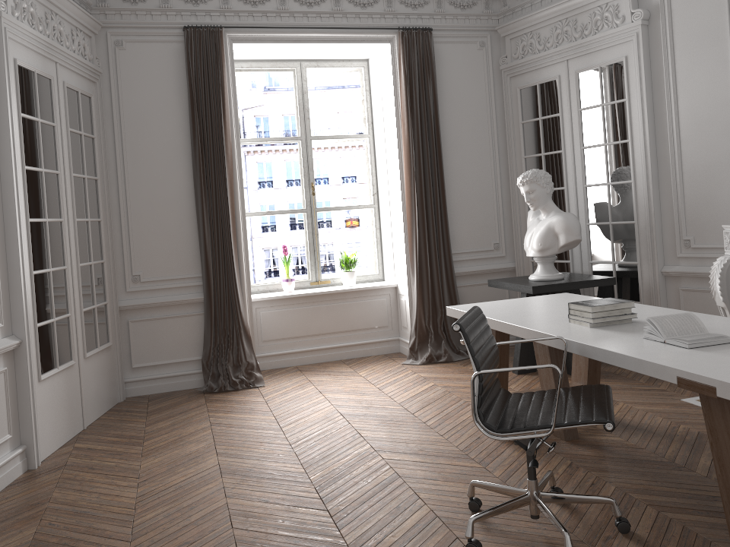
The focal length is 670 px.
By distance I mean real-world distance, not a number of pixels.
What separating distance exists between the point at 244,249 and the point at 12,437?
2.48m

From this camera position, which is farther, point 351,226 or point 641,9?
point 351,226

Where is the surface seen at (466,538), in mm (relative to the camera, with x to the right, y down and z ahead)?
(403, 1048, 2757)

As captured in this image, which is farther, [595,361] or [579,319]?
[595,361]

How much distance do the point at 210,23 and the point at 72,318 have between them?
9.14ft

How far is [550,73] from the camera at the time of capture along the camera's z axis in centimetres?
600

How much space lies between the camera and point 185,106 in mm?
5761

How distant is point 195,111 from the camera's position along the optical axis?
568 centimetres

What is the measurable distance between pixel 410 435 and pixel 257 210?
5.88 metres

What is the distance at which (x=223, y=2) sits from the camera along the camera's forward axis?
5.76 m

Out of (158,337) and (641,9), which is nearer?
(641,9)

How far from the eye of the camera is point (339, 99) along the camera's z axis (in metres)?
9.66

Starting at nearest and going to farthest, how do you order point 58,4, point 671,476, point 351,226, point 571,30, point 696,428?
point 671,476 → point 696,428 → point 58,4 → point 571,30 → point 351,226

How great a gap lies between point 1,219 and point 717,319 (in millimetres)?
3973

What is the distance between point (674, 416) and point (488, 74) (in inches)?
147

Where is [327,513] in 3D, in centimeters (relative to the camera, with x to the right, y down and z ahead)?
(-18, 112, 322)

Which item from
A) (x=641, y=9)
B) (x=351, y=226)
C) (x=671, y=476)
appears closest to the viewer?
(x=671, y=476)

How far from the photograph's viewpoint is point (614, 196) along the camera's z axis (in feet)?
18.4

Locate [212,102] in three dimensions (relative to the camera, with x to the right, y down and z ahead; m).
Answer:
(-1.32, -1.48, 5.72)

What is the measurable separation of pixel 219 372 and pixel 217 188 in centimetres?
158

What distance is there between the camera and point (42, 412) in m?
4.30

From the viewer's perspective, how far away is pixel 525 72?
6.24 meters

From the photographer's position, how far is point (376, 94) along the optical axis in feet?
22.1
